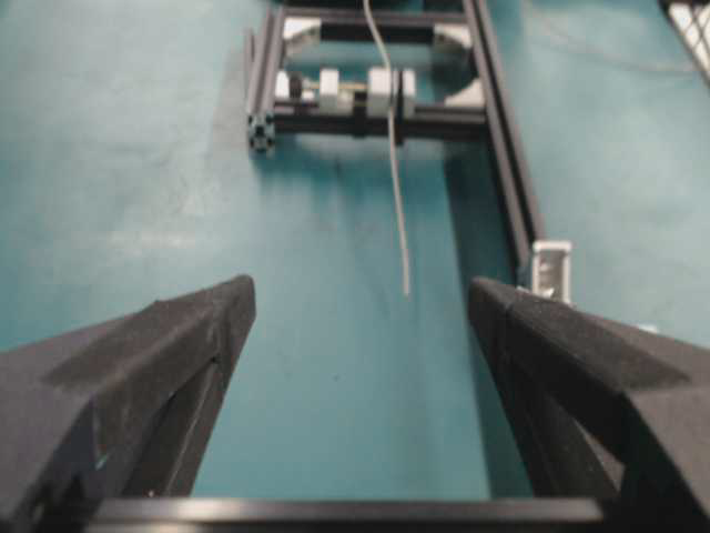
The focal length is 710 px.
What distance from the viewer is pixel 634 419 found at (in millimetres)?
91

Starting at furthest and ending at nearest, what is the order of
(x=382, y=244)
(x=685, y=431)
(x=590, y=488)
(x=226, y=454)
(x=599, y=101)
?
(x=599, y=101) → (x=382, y=244) → (x=226, y=454) → (x=590, y=488) → (x=685, y=431)

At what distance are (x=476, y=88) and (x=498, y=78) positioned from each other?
17 mm

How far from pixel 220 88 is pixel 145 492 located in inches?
18.99

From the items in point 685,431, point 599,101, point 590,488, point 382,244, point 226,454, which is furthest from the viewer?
point 599,101

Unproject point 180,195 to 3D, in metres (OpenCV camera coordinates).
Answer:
(-0.110, -0.044, 0.477)

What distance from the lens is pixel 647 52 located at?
2.053 feet

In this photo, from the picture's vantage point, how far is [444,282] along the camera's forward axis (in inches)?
16.93

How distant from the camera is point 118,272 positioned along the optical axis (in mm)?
427

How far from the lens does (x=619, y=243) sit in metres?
0.46

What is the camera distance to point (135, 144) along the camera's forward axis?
51.2cm

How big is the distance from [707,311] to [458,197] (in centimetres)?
17.0

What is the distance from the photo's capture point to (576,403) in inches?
4.27

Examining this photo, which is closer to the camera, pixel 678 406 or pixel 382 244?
pixel 678 406

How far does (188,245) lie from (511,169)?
0.21 metres

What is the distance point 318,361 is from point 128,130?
0.824 ft

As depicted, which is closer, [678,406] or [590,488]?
[678,406]

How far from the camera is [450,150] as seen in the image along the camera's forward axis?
0.52 meters

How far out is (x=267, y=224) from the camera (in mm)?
460

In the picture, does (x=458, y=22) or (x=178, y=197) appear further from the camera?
(x=458, y=22)

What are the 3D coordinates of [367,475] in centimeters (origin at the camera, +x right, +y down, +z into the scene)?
(1.2, 10.4, 34.2)

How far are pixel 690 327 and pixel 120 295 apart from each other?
335 millimetres

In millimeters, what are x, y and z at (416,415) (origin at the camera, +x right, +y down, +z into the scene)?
(38, 80, 366)
